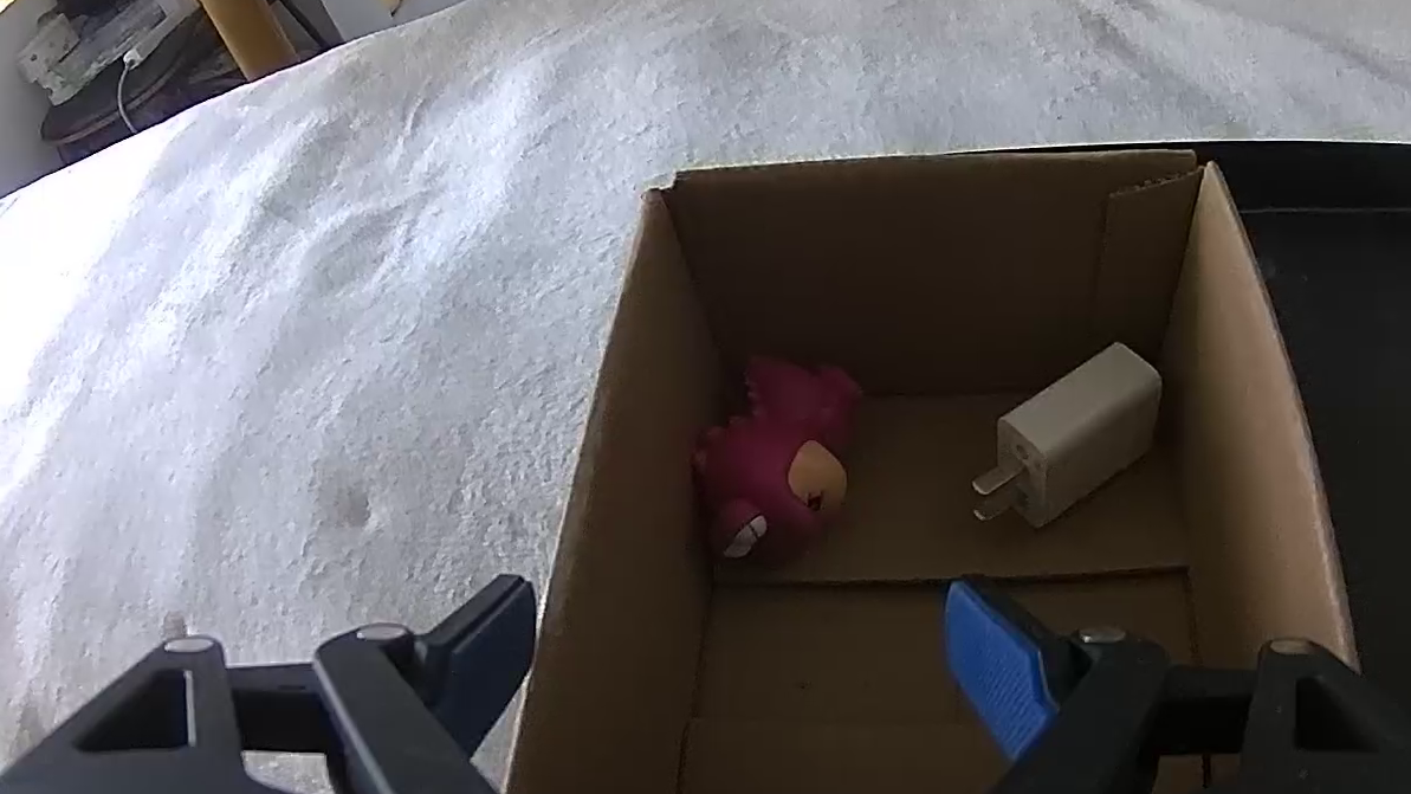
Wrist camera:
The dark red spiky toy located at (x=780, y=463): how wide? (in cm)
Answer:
4.2 cm.
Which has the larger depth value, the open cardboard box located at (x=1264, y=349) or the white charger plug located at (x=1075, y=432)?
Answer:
The white charger plug.
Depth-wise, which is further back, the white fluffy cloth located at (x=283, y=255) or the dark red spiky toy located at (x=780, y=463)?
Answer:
The white fluffy cloth.
